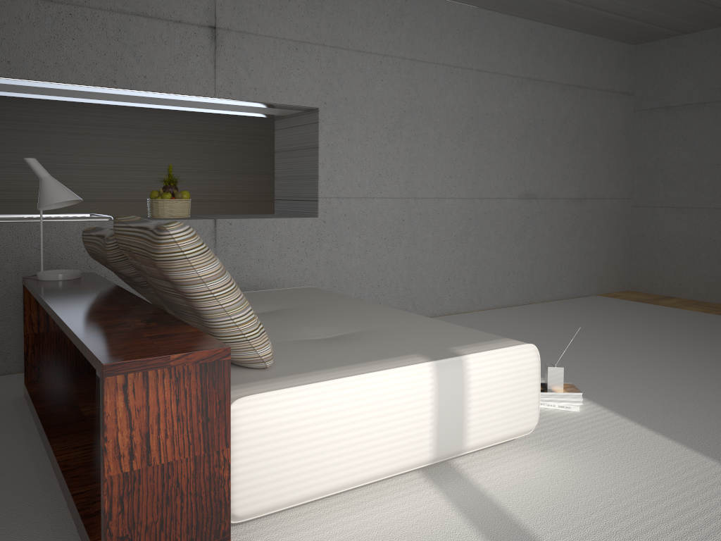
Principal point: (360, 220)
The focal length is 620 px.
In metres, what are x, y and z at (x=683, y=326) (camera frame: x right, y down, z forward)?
(3.04, 1.00, 5.86)

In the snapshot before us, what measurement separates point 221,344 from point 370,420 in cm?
70

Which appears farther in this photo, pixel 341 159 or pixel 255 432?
pixel 341 159

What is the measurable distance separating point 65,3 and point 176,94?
3.10 ft

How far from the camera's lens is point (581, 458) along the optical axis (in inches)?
114

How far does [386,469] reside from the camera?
2483mm

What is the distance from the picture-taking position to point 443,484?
2627mm

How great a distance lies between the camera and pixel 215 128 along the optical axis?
9129 mm

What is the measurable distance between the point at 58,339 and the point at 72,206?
4.80 meters

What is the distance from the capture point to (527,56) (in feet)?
22.4

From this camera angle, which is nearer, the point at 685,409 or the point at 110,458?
the point at 110,458

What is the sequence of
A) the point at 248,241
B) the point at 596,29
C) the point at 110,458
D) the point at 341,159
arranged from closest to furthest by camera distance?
the point at 110,458 → the point at 248,241 → the point at 341,159 → the point at 596,29

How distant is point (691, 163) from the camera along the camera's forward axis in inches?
290

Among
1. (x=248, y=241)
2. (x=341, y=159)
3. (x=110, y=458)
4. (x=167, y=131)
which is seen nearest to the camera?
(x=110, y=458)

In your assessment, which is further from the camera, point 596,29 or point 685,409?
point 596,29

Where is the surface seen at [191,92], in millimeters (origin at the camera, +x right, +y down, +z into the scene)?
(-1298, -981, 4769)

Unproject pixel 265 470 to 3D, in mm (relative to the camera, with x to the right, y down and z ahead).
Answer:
(-331, 875, 2177)

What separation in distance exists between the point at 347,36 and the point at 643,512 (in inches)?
171

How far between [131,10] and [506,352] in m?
3.55

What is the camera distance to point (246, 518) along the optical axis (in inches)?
85.8

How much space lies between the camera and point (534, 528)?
7.50ft

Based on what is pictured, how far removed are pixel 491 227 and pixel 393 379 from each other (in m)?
4.36

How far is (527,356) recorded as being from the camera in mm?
2921
